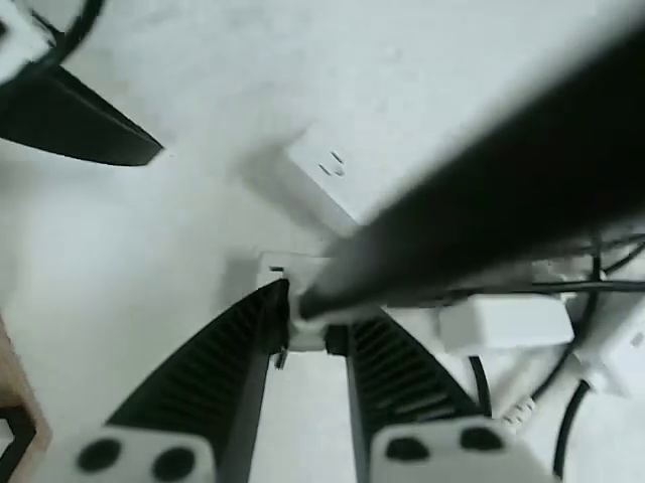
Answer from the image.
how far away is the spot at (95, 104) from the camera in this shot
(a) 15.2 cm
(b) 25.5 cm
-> (a) 15.2 cm
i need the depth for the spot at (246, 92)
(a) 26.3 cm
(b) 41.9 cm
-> (a) 26.3 cm
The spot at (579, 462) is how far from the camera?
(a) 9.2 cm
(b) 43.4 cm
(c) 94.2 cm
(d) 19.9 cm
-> (d) 19.9 cm
